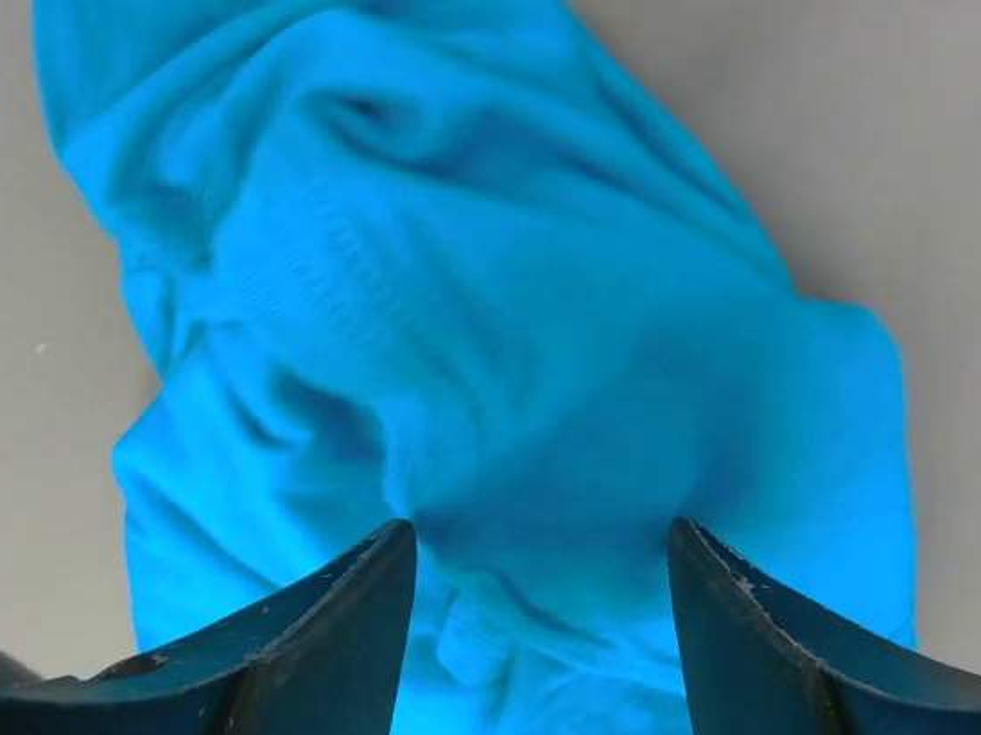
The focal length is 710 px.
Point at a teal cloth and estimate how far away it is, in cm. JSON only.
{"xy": [447, 287], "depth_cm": 14.2}
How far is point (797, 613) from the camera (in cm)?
9.3
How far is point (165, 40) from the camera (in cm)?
14.0
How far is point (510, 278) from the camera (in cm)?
14.4
